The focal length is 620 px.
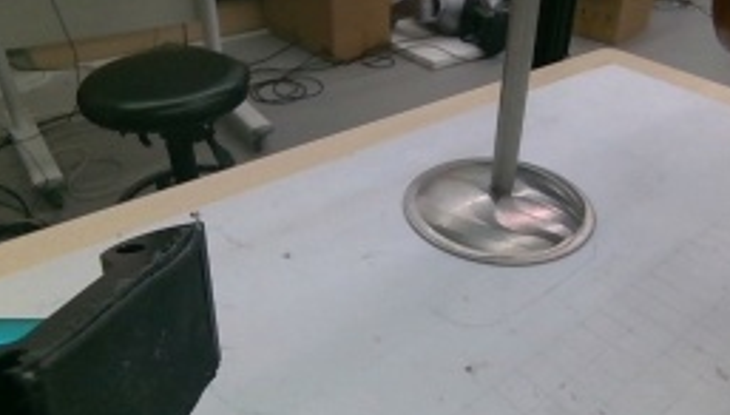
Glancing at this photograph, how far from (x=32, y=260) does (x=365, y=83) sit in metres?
2.024

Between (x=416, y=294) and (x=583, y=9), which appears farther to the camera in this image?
(x=583, y=9)

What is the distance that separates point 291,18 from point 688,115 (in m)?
2.282

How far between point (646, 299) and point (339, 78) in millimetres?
2151

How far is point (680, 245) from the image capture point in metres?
0.433

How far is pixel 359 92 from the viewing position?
7.621ft

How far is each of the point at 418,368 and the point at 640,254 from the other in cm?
19.4

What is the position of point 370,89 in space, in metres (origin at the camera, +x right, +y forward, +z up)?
(0.028, 2.339, 0.442)

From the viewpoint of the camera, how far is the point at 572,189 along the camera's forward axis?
1.615 ft

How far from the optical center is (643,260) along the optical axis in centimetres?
42.2

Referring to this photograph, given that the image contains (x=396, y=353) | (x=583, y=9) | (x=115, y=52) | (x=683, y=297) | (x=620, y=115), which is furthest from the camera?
(x=583, y=9)

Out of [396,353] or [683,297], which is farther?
[683,297]

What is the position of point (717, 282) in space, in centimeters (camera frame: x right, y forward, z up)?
(24.3, 39.8, -5.2)

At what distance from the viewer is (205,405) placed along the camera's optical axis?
33.2 cm

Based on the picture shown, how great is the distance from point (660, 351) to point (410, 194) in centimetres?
22.2

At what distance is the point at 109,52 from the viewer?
252.0 centimetres

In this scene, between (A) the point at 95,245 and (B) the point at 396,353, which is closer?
(B) the point at 396,353

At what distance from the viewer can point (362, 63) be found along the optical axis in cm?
255.8

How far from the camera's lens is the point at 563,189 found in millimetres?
492

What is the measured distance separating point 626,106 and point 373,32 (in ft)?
6.831

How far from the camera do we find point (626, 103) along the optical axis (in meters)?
0.647

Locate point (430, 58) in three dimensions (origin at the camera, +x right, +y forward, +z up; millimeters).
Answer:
(275, 2537, 614)

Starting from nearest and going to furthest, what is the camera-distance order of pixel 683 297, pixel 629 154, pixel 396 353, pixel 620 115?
1. pixel 396 353
2. pixel 683 297
3. pixel 629 154
4. pixel 620 115
